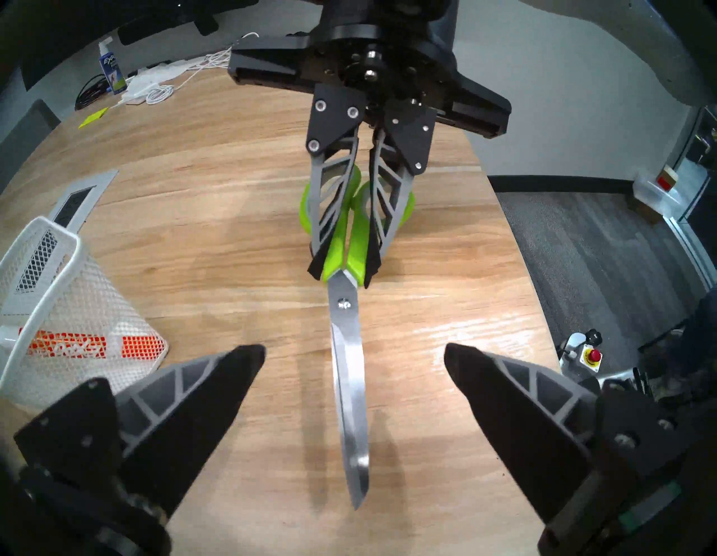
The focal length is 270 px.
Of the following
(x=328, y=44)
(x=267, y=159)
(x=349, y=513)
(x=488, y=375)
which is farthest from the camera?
(x=267, y=159)

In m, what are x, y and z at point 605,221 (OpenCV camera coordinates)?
(1.353, -0.294, 1.281)

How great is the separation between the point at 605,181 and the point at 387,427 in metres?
1.963

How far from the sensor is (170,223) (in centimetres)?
27.3

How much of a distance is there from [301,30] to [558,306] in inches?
54.60

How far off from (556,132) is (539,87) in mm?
276

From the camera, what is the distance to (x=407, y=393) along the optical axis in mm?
172

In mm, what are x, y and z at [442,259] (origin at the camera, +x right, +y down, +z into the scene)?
(74, -14, 233)

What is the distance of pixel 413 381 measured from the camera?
0.579 feet

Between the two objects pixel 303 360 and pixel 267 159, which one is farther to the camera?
pixel 267 159

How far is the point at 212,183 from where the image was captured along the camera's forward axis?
1.012 feet

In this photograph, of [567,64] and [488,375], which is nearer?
[488,375]

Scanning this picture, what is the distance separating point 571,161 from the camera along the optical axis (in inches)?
49.50

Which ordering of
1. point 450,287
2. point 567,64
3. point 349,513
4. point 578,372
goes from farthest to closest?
1. point 567,64
2. point 578,372
3. point 450,287
4. point 349,513

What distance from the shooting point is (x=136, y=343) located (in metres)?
0.165

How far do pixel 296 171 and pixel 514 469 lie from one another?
324 mm

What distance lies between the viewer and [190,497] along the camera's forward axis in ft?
0.448

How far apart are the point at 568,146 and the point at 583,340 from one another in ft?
3.230

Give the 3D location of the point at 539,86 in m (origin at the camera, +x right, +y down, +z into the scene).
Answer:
(0.750, -0.778, 0.947)

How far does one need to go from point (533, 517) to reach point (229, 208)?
1.172 ft

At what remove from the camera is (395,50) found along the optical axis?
106mm

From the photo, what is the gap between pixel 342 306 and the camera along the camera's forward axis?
14.5 cm

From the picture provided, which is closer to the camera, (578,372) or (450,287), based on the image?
(450,287)
